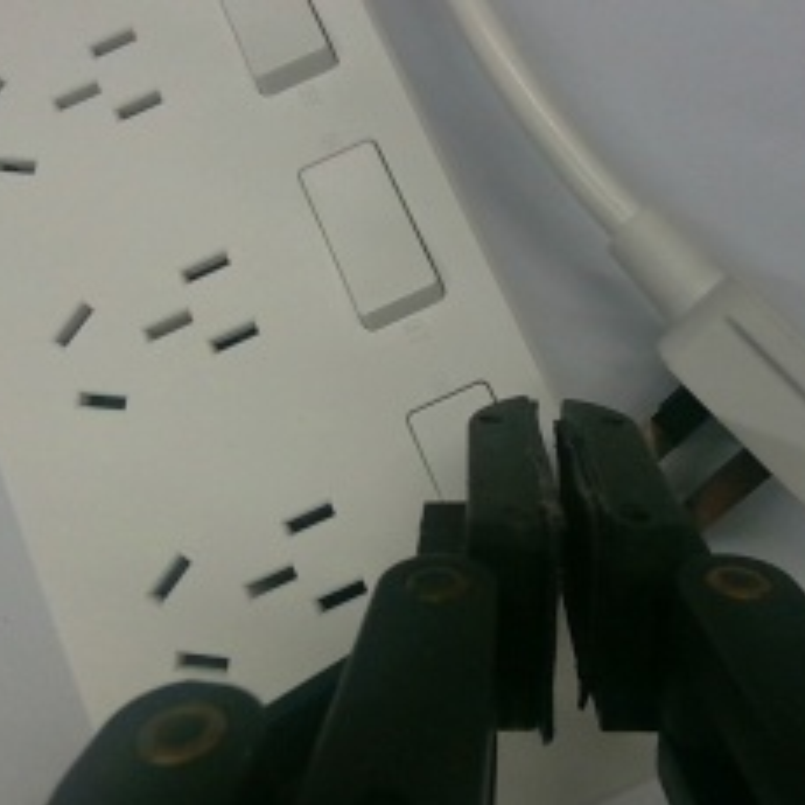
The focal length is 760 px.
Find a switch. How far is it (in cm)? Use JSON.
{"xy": [372, 239], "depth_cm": 12.0}
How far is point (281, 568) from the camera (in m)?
0.12
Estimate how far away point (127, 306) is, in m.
0.12
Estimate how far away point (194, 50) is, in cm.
12.8
